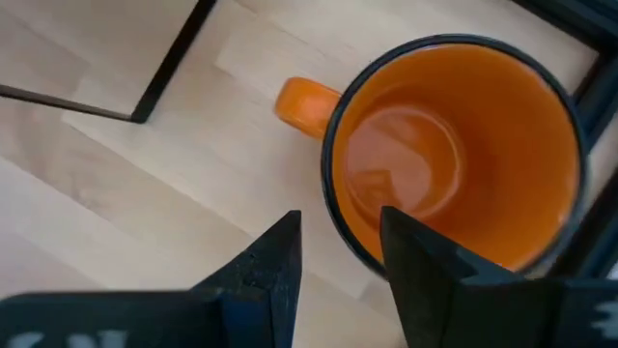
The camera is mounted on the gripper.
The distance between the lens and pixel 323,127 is 146 mm.
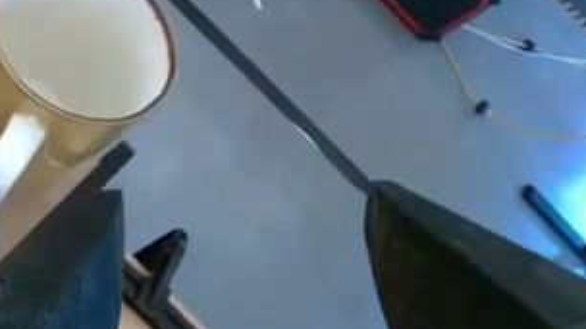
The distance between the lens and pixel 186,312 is 545 mm.
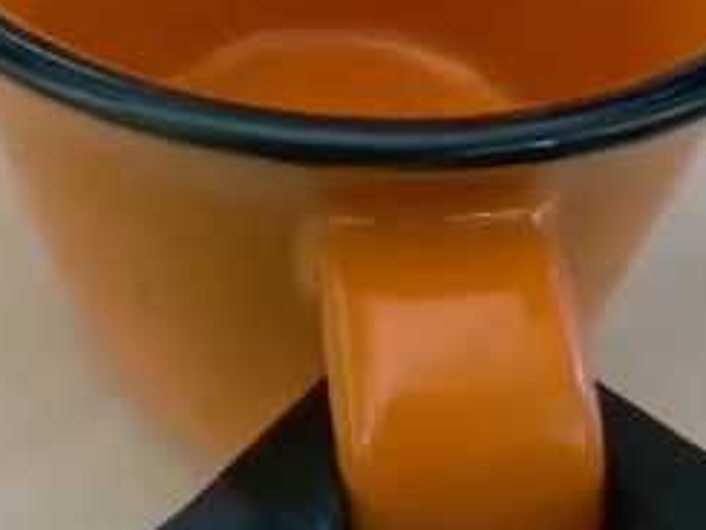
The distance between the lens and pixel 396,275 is 79 mm.
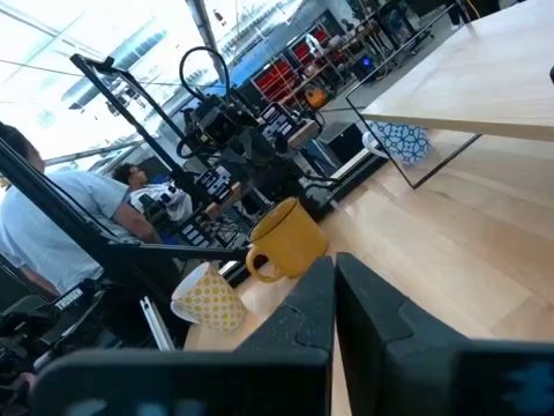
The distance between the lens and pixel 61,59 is 4081 mm.
